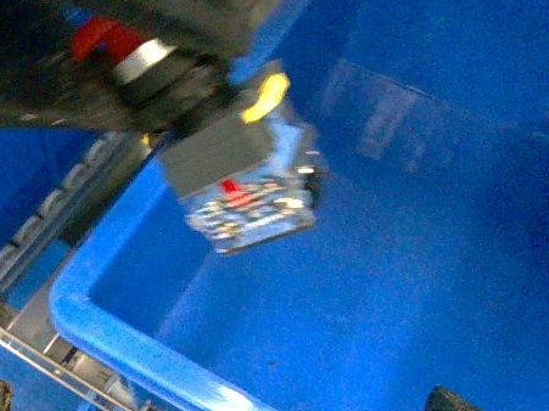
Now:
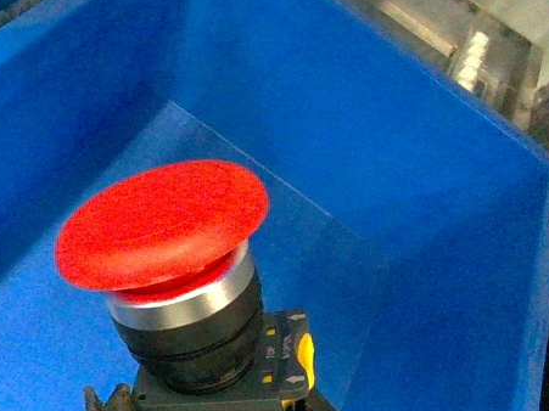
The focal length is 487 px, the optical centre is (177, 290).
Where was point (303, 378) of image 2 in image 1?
moved
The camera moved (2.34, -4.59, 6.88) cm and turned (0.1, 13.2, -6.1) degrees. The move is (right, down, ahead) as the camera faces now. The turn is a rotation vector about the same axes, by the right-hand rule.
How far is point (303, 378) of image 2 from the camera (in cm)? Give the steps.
Match in image 1: it moved, so can't triangulate
Depth by eye ≈ 8.6 cm
